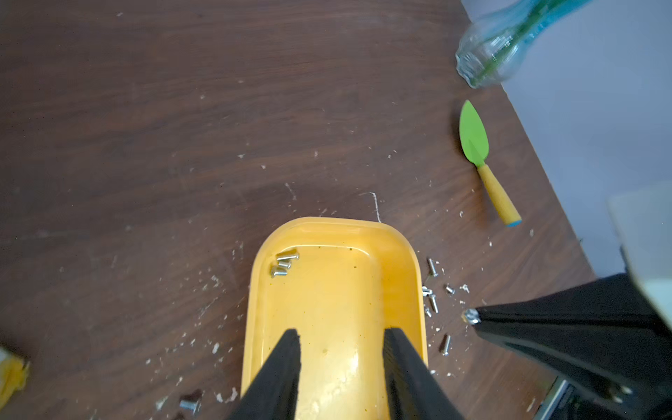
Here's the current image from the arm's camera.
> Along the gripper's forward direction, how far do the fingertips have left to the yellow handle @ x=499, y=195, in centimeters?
around 28.8 cm
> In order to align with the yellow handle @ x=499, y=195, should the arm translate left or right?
right
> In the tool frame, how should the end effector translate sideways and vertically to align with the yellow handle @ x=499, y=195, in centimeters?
right 26.3 cm / down 6.8 cm
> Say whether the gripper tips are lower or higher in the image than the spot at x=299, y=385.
higher
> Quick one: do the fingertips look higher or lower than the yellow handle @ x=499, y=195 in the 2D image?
lower
